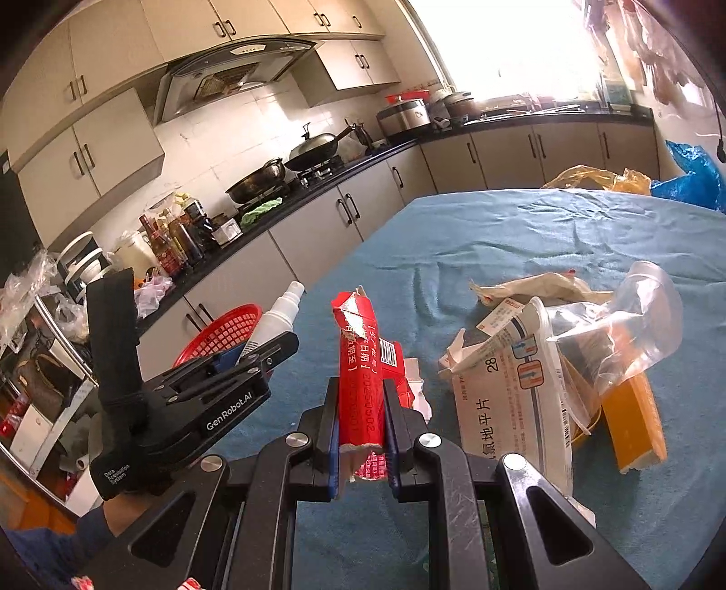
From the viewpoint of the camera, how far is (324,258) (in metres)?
1.158

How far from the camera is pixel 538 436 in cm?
9.3

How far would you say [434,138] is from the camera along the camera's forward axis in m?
1.389

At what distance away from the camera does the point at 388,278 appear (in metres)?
0.351

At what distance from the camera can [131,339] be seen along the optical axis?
0.103 meters

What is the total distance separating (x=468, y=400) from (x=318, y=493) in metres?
0.086

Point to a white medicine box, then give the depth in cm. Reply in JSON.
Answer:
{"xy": [513, 404], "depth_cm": 10.5}

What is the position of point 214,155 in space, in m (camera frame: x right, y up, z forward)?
(-0.780, 0.852, 1.186)

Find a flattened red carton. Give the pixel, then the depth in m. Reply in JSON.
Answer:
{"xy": [361, 377], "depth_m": 0.101}

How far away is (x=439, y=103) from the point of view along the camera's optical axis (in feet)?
4.818

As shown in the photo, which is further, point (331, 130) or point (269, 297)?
point (331, 130)

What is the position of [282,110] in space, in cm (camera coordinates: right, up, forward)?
(-48.1, 129.5, 138.3)

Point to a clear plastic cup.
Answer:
(635, 327)

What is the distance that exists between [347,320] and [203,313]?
0.889m

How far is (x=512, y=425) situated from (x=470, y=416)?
0.022m

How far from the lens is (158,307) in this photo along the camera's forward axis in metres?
0.721

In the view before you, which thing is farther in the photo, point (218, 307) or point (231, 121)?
point (231, 121)

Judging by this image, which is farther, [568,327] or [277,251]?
[277,251]

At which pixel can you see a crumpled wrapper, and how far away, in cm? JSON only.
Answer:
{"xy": [540, 286], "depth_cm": 17.2}

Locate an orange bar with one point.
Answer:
(640, 418)

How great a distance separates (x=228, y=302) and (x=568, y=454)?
0.990 m

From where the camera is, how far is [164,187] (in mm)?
1046
